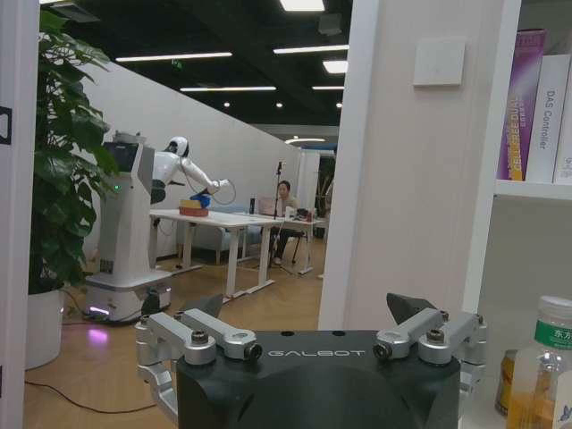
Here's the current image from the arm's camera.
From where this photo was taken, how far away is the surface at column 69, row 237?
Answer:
Approximately 1.802 metres.
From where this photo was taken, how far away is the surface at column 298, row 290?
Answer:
Approximately 3.797 metres.
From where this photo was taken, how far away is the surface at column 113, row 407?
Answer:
Approximately 1.569 metres.
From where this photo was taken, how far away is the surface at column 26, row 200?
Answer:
Approximately 1.241 metres.
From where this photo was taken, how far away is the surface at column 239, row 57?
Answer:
Approximately 6.683 metres.
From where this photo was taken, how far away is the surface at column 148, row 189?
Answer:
Approximately 2.528 metres.
